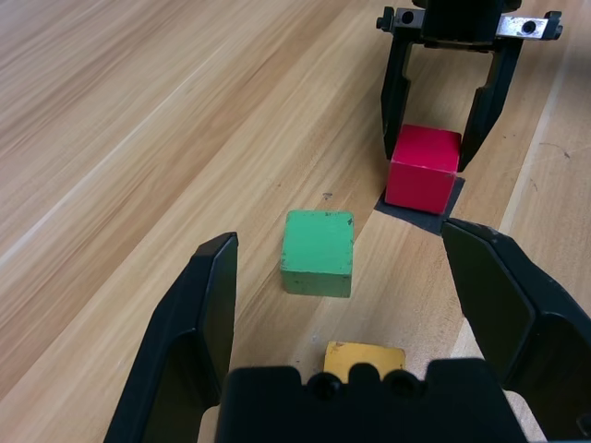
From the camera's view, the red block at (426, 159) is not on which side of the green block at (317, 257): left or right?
left
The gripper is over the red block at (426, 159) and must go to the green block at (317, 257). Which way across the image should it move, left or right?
left
